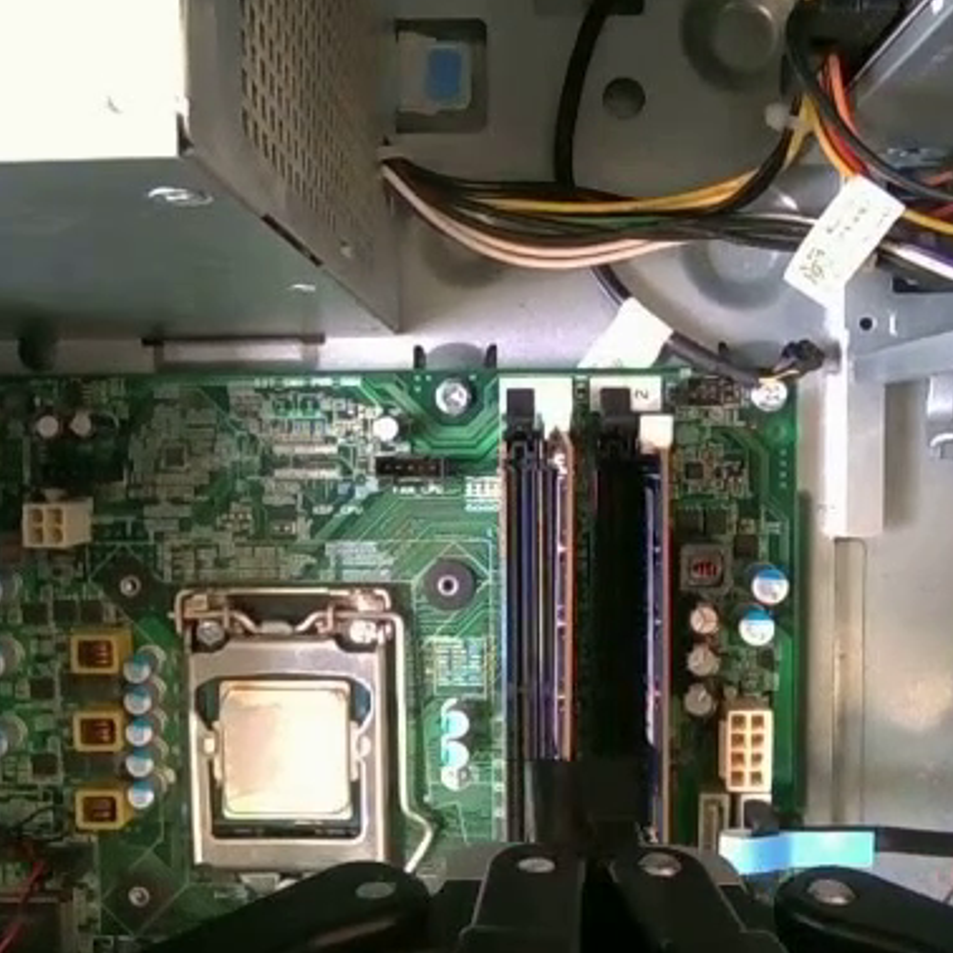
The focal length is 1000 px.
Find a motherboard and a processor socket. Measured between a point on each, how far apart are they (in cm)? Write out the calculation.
Motherboard: pixel (134, 649), depth ≈ 23.4 cm
Processor socket: pixel (298, 674), depth ≈ 23.0 cm
Difference across the image ≈ 4.0 cm
Depth difference = 23.4 − 23.0 = 0.4 cm
Straight-line distance = √(difference across the image² + depth difference²) = √(4.0² + 0.4²) = 4.0 cm
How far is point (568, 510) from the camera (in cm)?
22.1
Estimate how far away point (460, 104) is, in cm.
23.6
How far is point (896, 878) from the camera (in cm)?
24.6
